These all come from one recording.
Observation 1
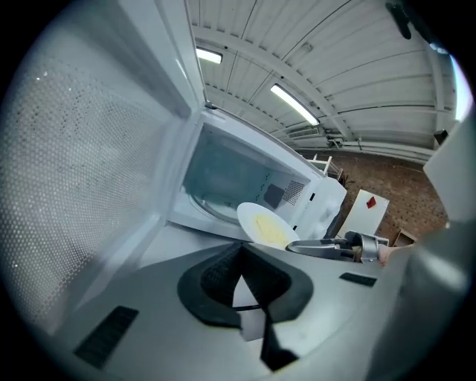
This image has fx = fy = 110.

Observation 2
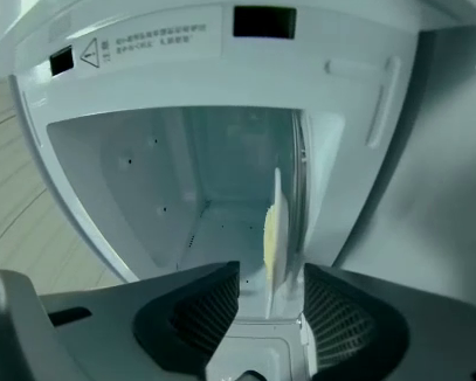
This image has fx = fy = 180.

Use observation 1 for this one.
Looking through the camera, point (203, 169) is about 44 centimetres away.
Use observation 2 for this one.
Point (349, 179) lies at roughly 8 centimetres from the camera.
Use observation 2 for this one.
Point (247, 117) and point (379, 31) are 29 centimetres apart.
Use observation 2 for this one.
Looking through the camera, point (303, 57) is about 5 centimetres away.
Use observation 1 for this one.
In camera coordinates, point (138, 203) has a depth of 10 centimetres.
